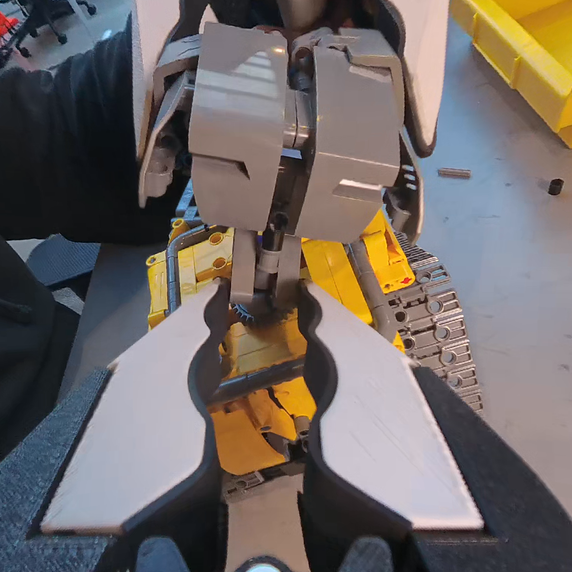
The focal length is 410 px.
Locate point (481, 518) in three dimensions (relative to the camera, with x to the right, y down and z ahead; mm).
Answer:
(30, 37, 62)

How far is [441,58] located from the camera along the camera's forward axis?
143 millimetres

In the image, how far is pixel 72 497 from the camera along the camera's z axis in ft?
0.202

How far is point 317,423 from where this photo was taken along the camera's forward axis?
0.078 m

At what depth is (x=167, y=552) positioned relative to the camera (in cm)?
5.4

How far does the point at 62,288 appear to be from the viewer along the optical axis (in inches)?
21.07

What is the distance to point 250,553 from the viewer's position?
0.688 ft

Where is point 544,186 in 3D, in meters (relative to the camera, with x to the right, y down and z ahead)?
(0.178, -0.066, 0.301)

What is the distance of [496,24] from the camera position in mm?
338

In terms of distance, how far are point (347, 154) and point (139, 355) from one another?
72 mm

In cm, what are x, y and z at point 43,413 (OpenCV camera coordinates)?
(-18.5, 9.8, 29.3)

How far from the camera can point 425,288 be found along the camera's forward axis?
19.0 centimetres

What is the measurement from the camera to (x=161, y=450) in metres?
0.071
